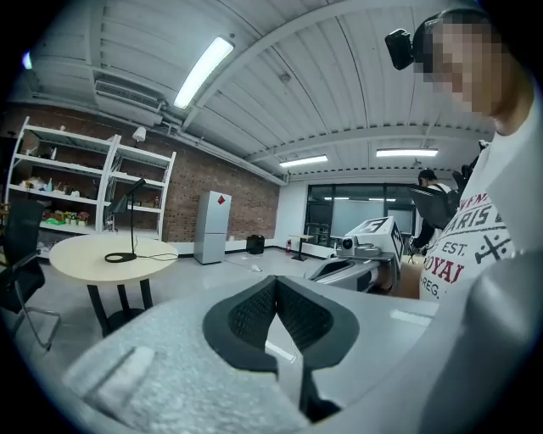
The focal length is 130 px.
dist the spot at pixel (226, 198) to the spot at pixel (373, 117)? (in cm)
292.6
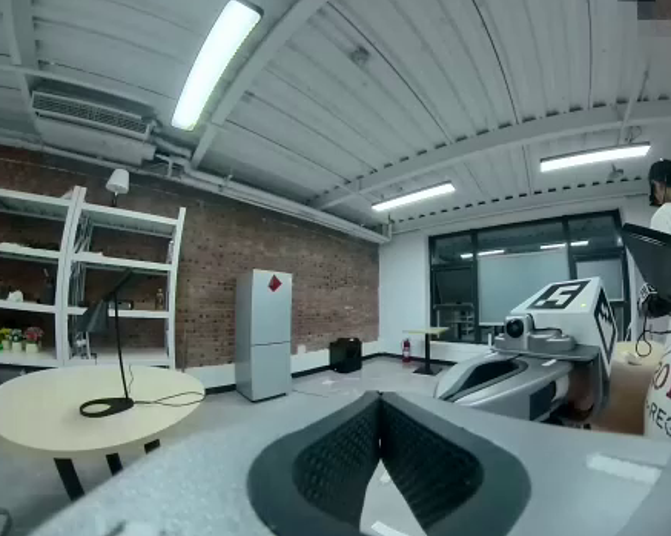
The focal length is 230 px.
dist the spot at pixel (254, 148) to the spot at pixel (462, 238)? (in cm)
357.4
